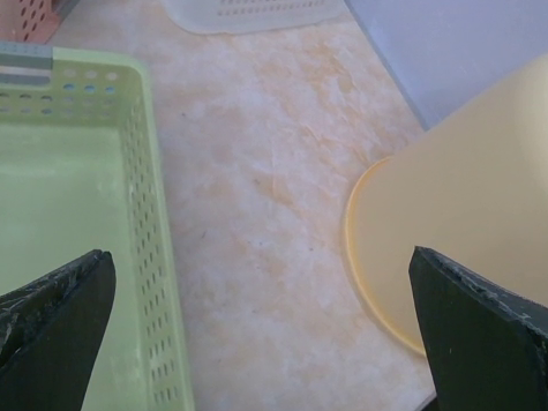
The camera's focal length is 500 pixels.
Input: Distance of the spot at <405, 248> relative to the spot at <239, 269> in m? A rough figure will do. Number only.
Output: 0.15
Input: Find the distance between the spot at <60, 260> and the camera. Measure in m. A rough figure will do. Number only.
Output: 0.40
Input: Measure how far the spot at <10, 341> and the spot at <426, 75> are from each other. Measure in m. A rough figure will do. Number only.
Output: 0.65
